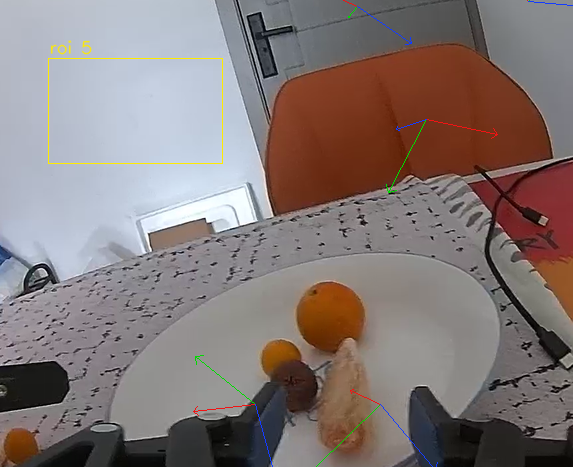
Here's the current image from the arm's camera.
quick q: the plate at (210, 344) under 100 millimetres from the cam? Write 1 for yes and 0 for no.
0
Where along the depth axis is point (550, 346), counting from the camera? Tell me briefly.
Roughly 222 millimetres.
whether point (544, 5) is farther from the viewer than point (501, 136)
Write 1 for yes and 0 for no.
1
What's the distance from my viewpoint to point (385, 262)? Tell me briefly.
305 millimetres, roughly.
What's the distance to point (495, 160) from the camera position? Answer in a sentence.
The depth is 761 millimetres.
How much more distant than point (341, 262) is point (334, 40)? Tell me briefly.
Around 1310 millimetres deeper.
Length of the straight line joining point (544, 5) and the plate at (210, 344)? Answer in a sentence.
They're about 1237 millimetres apart.
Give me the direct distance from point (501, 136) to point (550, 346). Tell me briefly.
Just about 616 millimetres.
